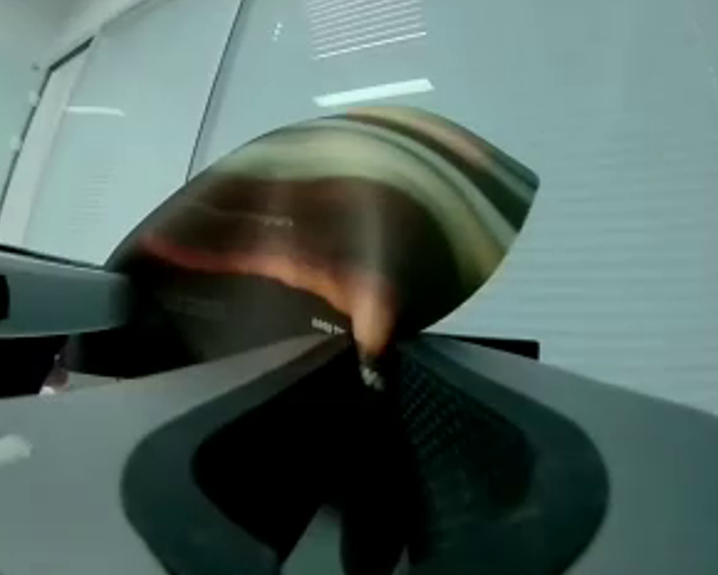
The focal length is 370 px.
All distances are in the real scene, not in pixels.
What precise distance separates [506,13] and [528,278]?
448mm

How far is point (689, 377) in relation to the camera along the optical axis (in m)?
0.383

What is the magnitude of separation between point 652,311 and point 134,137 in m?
1.337

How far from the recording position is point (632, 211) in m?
0.415

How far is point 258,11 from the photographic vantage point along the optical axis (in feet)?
2.647

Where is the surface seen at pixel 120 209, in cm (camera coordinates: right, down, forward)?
(-71.4, -19.1, 101.3)

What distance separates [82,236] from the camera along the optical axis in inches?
44.56

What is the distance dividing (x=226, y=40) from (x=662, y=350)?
1.151 m

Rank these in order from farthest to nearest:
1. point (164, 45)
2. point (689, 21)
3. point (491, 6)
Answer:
1. point (164, 45)
2. point (491, 6)
3. point (689, 21)

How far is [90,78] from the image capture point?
138.7 centimetres

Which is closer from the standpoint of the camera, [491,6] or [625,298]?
[625,298]

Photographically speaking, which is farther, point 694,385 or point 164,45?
point 164,45

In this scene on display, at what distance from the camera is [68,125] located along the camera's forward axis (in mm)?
1423

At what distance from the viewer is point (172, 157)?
0.899 meters

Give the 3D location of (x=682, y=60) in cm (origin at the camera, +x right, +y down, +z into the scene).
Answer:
(47.4, -28.9, 35.9)

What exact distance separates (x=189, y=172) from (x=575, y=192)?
2.728 feet

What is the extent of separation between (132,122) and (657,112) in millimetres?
1391

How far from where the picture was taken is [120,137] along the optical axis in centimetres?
109.0

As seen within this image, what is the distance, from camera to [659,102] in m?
0.384

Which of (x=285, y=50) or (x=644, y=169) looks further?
(x=285, y=50)

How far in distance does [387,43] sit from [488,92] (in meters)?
0.243

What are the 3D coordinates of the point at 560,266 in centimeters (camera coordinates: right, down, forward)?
(26.4, -1.6, 46.2)

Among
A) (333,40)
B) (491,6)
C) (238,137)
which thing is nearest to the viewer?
(491,6)
